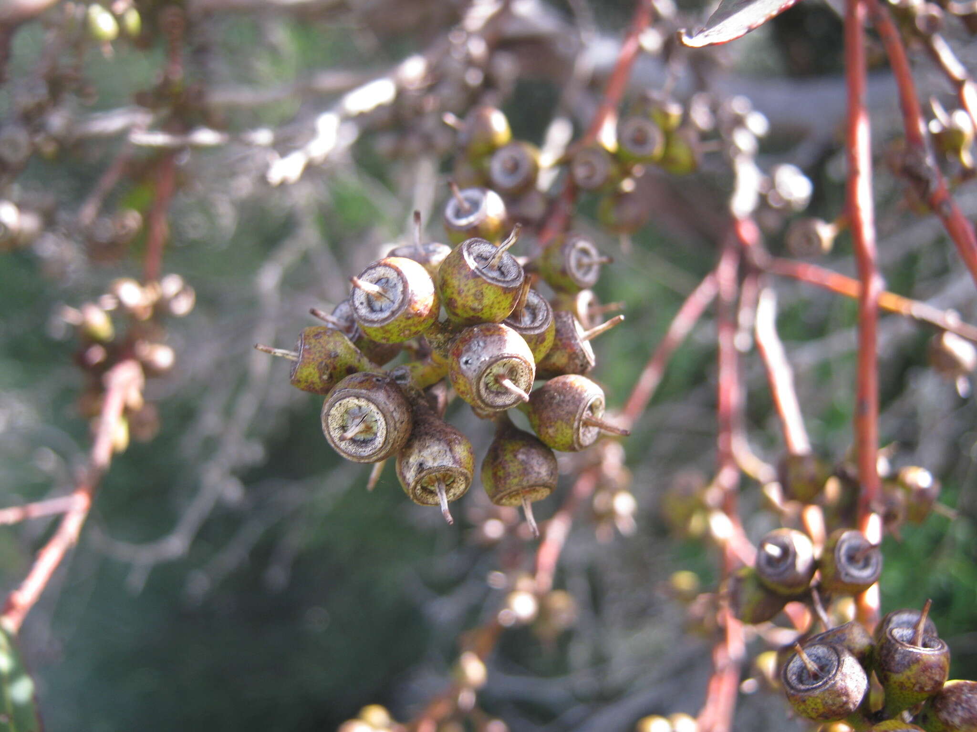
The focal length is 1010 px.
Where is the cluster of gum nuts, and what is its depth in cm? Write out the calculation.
Position in the image: (460, 353)
Edge pixels: (322, 406), (618, 315)
Size in the image = √((618 − 322)² + (406 − 315)²) = 310 px
Real size ≈ 3.0 cm
Depth = focal length × real size / size in the image = 1010 × 3.0 / 310 = 9.8 cm
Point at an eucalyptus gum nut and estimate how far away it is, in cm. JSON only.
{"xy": [435, 460], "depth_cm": 9.4}
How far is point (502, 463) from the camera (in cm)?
10.0
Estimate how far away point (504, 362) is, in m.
0.091
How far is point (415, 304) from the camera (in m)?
0.093
